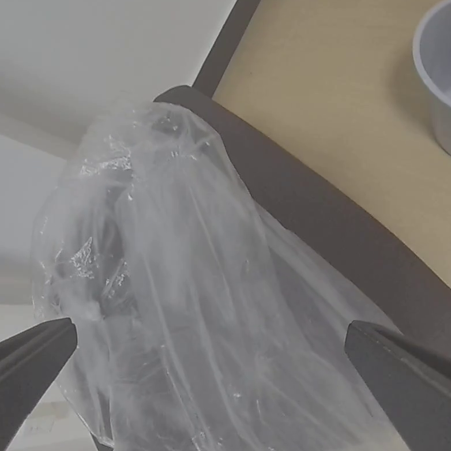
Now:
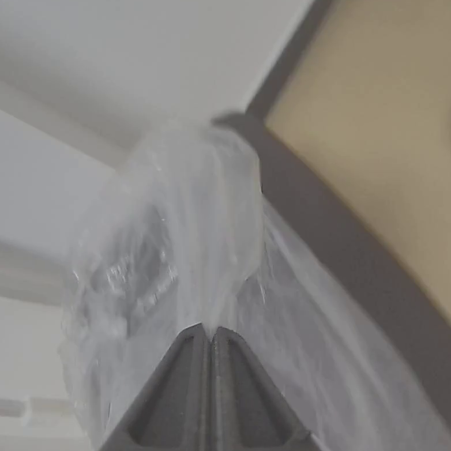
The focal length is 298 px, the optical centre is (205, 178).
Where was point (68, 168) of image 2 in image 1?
[22, 162]
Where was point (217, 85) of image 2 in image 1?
[160, 69]
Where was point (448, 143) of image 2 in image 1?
[387, 101]
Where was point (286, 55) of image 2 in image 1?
[225, 34]
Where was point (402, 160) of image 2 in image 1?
[345, 122]
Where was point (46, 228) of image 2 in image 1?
[7, 227]
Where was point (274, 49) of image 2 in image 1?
[213, 30]
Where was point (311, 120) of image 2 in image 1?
[255, 94]
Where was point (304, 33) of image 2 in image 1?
[241, 12]
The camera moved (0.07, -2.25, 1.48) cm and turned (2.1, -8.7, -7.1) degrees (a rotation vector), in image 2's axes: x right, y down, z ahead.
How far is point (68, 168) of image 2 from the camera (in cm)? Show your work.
In image 1: (22, 162)
Lens distortion: too large to triangulate
Depth by eye ≈ 41.2 cm
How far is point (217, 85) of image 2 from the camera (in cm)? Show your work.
In image 1: (160, 69)
Lens distortion: small
With the camera's turn undone = (160, 69) rotated by (-2.1, 8.7, 7.1) degrees = (219, 80)
Parallax in y = 80 - 85 = -5 px, too small to triangulate
Depth by eye ≈ 80.9 cm
